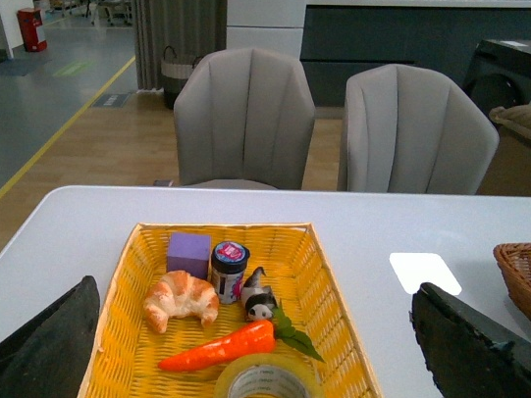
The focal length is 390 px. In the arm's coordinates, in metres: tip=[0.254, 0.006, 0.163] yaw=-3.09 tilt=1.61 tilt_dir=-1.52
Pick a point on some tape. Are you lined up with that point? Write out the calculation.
Tape: at (281, 376)
Going straight down, the gripper lands: below the image
Gap right in the image ~ 0.066 m
Gap up in the image ~ 0.197 m
Image right, in the arm's axes = (cos(yaw), sin(yaw)) = (cos(-3.09), sin(-3.09)) = (-0.999, -0.052)
Image up, in the arm's axes = (-sin(yaw), cos(yaw)) = (0.052, -0.999)
Move = gap right * image right + gap up * image up = 0.066 * (-0.999, -0.052) + 0.197 * (0.052, -0.999) = (-0.056, -0.200) m
New position = tip + move = (0.254, 0.006) + (-0.056, -0.200) = (0.198, -0.194) m
Distance to move = sqrt((-0.056)**2 + (-0.200)**2) = 0.208 m
Lined up (within 0.02 m)? 0.208 >= 0.02, so no
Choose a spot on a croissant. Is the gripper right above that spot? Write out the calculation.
Croissant: at (181, 294)
Going straight down, the gripper lands: below the image
Gap right in the image ~ -0.046 m
Gap up in the image ~ 0.310 m
Image right, in the arm's axes = (cos(yaw), sin(yaw)) = (cos(-3.09), sin(-3.09)) = (-0.999, -0.052)
Image up, in the arm's axes = (-sin(yaw), cos(yaw)) = (0.052, -0.999)
Move = gap right * image right + gap up * image up = -0.046 * (-0.999, -0.052) + 0.310 * (0.052, -0.999) = (0.062, -0.307) m
New position = tip + move = (0.254, 0.006) + (0.062, -0.307) = (0.316, -0.301) m
Distance to move = sqrt(0.062**2 + (-0.307)**2) = 0.313 m
Lined up (within 0.02 m)? 0.313 >= 0.02, so no
